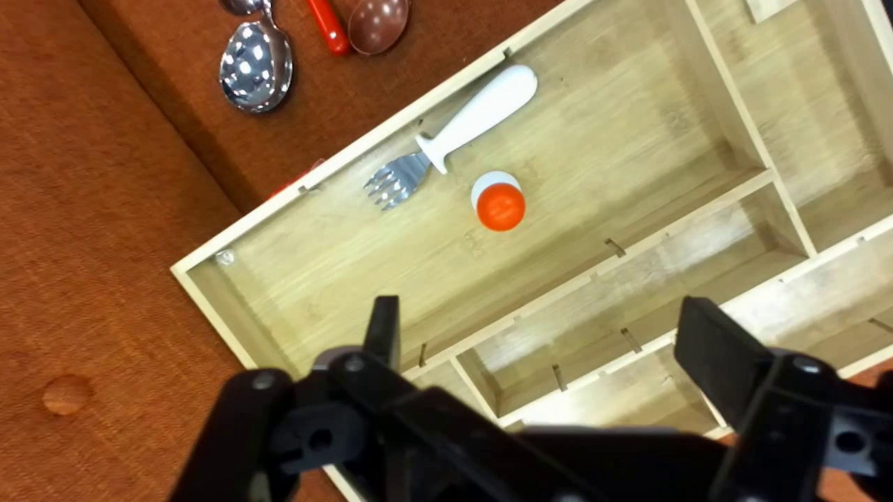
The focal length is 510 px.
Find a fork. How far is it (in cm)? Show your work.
Location: (510, 89)
Opposite edges: (376, 203), (529, 68)
Apparent span = √((529 − 376)² + (203 − 68)²) = 204 px
Actual span ≈ 13.7 cm
Distance from the camera = focal length × actual span / apparent span = 510 × 13.7 / 204 = 34.2 cm
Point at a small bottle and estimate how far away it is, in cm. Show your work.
Location: (497, 197)
Opposite edges: (474, 209), (521, 193)
Apparent span = √((521 − 474)² + (209 − 193)²) = 50 px
Actual span ≈ 2.9 cm
Distance from the camera = focal length × actual span / apparent span = 510 × 2.9 / 50 = 29.6 cm
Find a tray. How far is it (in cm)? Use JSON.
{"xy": [693, 148], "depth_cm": 33.8}
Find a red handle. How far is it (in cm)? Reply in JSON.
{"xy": [333, 42], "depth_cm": 43.6}
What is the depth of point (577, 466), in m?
0.086
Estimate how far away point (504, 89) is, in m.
0.320
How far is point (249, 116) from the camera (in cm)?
48.4
